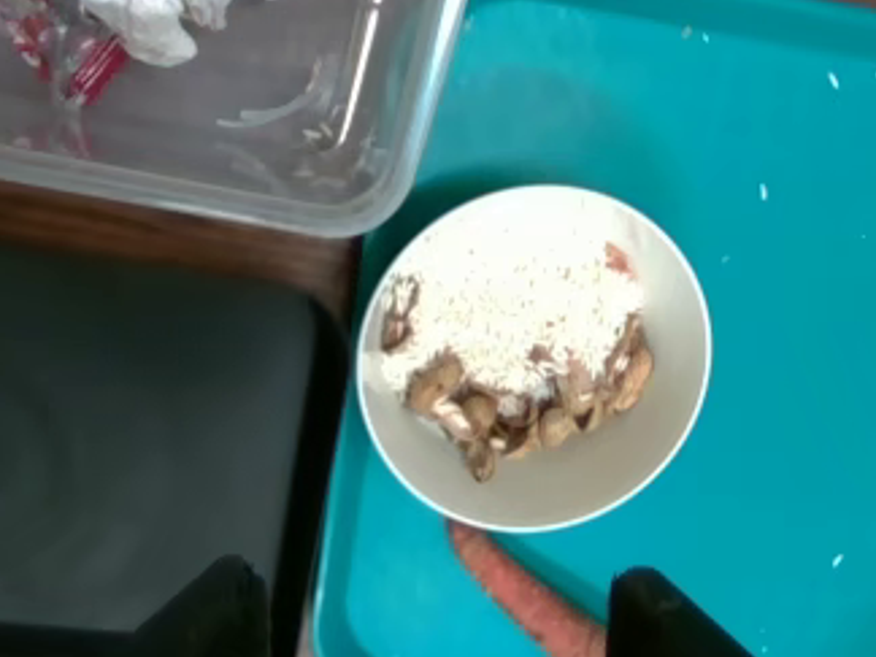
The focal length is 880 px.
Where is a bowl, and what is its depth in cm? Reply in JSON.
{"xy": [555, 488], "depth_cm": 31.7}
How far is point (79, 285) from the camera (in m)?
0.305
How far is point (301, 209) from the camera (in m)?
0.216
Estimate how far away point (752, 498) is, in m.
0.368
